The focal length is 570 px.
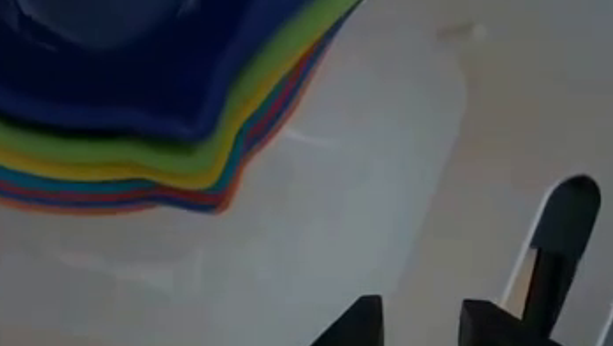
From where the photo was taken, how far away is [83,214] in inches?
6.68

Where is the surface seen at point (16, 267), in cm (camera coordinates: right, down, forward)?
(-8.0, 2.7, 16.6)

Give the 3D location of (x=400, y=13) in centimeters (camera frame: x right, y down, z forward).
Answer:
(3.2, -5.3, 19.5)

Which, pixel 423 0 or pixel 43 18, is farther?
pixel 423 0

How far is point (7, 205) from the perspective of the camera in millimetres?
164

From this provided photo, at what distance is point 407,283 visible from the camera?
0.676 ft

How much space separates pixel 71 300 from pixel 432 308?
122mm

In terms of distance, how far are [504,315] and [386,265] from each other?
11.3cm

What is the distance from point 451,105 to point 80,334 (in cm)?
14.3

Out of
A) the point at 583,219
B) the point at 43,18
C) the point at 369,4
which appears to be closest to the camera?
the point at 43,18

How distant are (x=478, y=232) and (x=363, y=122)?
0.060 metres

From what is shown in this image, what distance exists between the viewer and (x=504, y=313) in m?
0.091

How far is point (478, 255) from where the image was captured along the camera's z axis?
0.207 m

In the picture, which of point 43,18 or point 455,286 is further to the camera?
point 455,286

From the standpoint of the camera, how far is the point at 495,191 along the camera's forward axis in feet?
0.678

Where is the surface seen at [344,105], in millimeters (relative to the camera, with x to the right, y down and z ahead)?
(13, -22, 192)

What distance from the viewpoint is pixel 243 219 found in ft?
0.606

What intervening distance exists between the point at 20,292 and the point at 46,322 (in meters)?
0.011

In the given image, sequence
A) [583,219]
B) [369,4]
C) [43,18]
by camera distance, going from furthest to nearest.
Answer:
1. [583,219]
2. [369,4]
3. [43,18]

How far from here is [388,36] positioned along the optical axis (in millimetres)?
194

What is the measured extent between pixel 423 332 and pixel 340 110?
0.089 meters

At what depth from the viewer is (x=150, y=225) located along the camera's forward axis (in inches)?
6.92

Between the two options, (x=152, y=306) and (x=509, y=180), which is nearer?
(x=152, y=306)
